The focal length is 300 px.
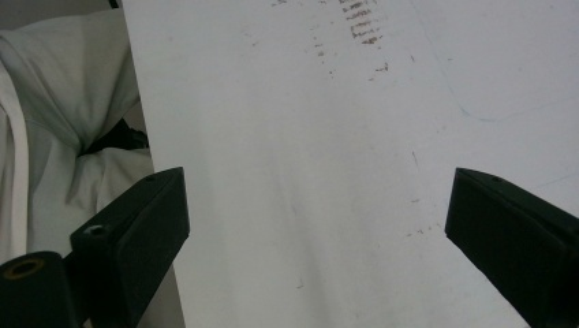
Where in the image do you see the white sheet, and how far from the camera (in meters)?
[327, 170], 0.272 meters

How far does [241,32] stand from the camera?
0.992 ft

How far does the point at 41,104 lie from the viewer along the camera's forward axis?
1.327ft

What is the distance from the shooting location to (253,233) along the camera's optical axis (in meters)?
0.257

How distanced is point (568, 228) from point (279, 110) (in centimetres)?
24.1

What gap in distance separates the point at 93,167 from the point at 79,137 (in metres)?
0.099

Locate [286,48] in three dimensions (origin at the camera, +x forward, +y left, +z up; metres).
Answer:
(0.300, 0.003, 0.116)

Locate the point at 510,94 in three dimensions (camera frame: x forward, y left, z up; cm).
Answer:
(29.6, -22.2, 6.9)

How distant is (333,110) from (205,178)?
0.136 meters

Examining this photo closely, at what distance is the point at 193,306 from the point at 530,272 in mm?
239

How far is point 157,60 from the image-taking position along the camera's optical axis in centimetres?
29.2

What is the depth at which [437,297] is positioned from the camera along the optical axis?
0.249m

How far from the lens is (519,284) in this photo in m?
0.071

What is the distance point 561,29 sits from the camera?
1.040 feet

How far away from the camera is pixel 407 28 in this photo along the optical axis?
311 millimetres

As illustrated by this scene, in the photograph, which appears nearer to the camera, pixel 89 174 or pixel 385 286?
pixel 385 286

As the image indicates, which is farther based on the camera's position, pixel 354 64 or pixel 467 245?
pixel 354 64
